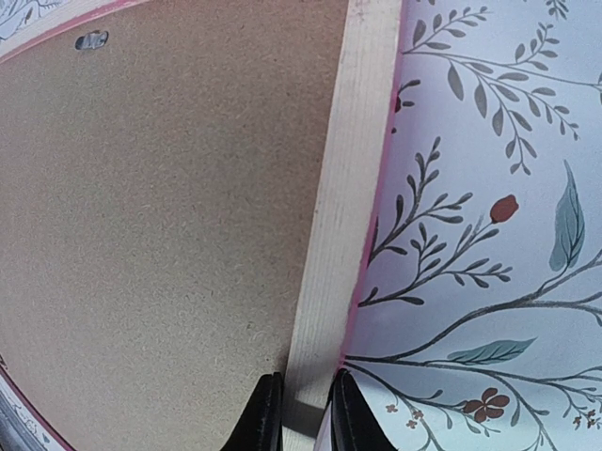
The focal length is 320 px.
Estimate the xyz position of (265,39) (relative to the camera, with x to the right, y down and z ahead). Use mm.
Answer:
(-12, -62, 95)

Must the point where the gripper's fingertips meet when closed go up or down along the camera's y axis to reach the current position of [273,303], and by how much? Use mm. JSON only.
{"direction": "up", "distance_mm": 26}

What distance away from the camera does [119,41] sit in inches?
4.37

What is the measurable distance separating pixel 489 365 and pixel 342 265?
0.06 metres

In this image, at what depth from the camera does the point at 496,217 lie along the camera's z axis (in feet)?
0.27

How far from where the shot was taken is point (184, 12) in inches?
3.98

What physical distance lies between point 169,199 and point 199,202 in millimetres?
13

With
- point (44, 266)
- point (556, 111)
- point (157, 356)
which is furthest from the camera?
point (44, 266)

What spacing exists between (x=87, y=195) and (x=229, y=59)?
0.09 m

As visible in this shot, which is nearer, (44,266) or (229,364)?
(229,364)

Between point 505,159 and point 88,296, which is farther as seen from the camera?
point 88,296

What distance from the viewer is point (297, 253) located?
99mm

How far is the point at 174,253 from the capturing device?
0.11 m

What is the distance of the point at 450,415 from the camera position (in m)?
0.09

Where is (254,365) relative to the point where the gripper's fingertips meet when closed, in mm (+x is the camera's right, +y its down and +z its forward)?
(-19, -2, 13)

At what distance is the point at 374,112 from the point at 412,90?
14 mm

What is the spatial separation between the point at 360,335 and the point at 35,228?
18.1cm

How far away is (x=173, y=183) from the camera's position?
10.8cm

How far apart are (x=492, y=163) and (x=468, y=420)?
0.291 feet

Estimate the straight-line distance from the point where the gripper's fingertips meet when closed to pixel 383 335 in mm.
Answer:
30

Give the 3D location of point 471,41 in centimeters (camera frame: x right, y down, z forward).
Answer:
(5.2, -5.6, 7.9)

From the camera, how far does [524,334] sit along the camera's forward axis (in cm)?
8.2

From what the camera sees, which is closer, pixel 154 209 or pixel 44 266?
pixel 154 209

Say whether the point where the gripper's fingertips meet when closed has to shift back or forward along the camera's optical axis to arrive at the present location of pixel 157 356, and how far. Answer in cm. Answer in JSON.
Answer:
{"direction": "forward", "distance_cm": 2.6}

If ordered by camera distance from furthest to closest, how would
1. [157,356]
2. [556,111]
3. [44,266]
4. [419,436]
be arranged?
[44,266], [157,356], [419,436], [556,111]

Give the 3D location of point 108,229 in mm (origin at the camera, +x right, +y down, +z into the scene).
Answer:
(-83, 2, 120)

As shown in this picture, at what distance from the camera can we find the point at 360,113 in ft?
0.30
